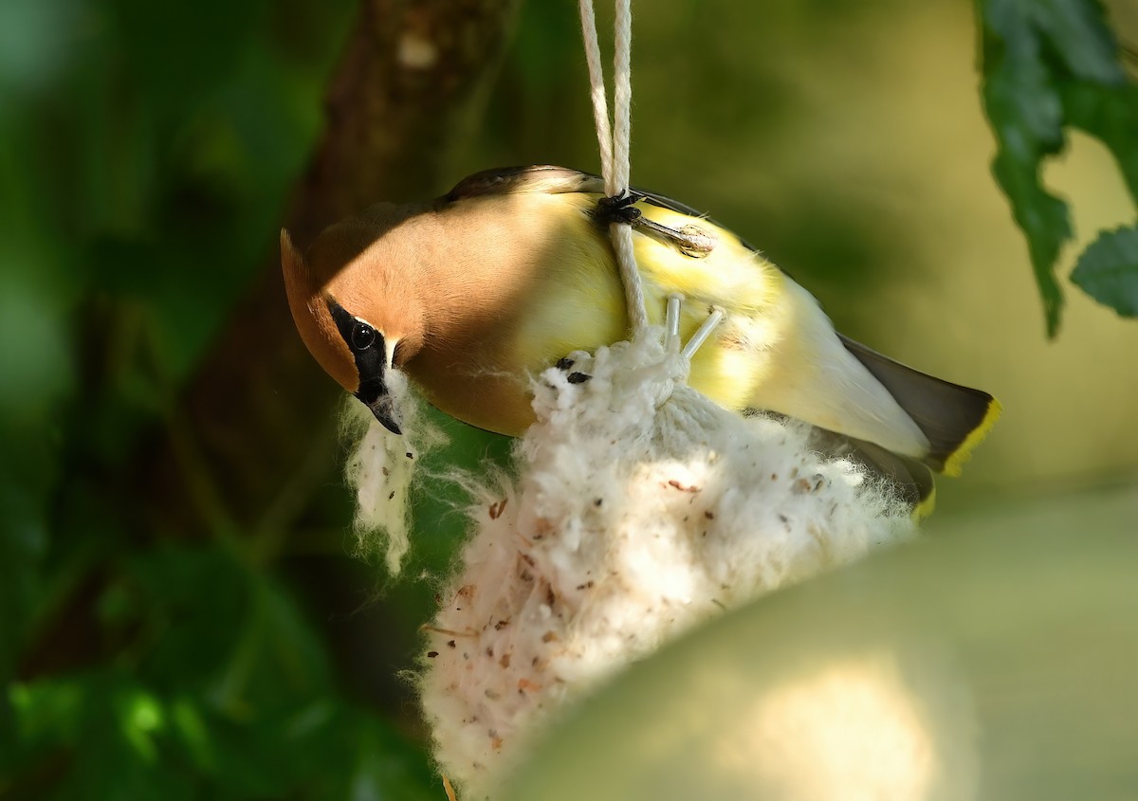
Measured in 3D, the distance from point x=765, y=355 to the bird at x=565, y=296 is 5 cm.
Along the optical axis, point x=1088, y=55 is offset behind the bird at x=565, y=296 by 6 cm.
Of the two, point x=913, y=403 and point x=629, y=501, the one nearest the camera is point x=629, y=501.
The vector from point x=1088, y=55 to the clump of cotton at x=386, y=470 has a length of 19 cm.
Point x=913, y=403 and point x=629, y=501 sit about 8 cm from each other.
